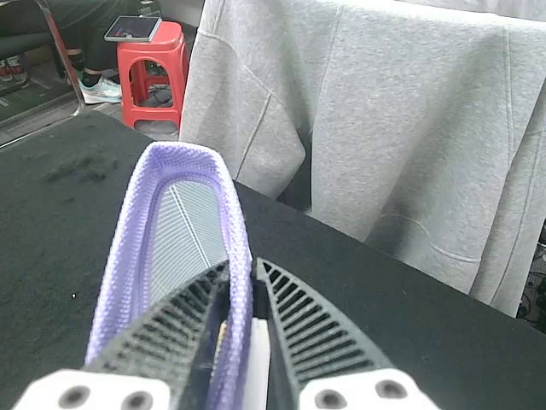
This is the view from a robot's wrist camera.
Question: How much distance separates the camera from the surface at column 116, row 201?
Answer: 57.9 cm

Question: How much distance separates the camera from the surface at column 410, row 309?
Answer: 46.6 cm

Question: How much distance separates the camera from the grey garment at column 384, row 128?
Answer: 51.9 cm

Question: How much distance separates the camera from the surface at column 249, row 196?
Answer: 59.3 cm

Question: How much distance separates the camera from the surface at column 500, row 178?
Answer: 49.9 cm

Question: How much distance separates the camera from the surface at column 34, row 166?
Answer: 62.7 cm

